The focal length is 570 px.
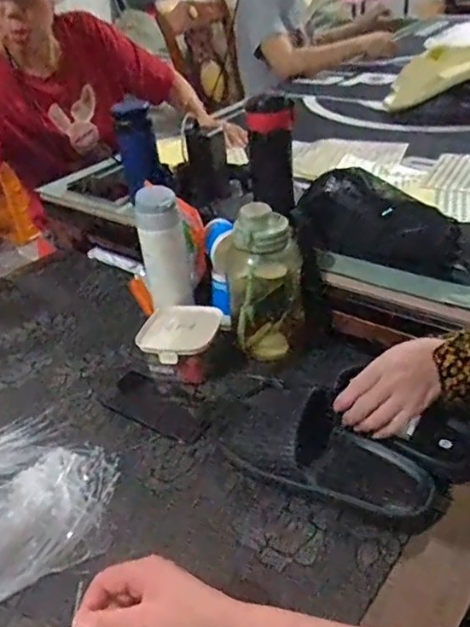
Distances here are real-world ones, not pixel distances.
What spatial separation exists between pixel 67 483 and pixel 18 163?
37.63 inches

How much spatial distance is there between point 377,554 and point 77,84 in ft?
3.858

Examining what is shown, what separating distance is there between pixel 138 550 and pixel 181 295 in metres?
0.412

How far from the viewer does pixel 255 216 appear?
737 millimetres

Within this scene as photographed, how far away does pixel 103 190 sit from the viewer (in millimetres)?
1232

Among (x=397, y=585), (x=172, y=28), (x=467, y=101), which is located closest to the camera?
(x=397, y=585)

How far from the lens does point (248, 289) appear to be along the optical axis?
80.5 centimetres

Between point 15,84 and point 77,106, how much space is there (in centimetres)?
13.7

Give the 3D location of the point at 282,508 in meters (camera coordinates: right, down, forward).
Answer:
(0.050, 0.205, 0.594)

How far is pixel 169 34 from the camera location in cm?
239.3

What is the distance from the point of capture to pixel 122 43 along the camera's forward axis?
136.5 centimetres

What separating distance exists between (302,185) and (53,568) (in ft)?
2.467

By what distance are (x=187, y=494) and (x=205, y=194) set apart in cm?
61.8

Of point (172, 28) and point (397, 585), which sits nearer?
point (397, 585)

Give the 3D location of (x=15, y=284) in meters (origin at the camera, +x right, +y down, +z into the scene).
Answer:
(-0.410, -0.054, 1.078)

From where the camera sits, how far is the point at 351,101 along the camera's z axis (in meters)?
1.476

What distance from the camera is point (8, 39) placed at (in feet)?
3.921

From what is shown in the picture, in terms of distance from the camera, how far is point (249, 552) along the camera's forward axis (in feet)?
1.851

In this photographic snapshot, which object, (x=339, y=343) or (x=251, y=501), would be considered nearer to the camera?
(x=251, y=501)

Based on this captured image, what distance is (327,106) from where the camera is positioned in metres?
1.455

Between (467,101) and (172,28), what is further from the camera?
(172,28)

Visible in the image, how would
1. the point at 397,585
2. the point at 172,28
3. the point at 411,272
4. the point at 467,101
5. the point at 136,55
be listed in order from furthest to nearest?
the point at 172,28, the point at 136,55, the point at 467,101, the point at 411,272, the point at 397,585

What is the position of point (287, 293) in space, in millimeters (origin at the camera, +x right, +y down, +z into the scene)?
(73, -27, 810)
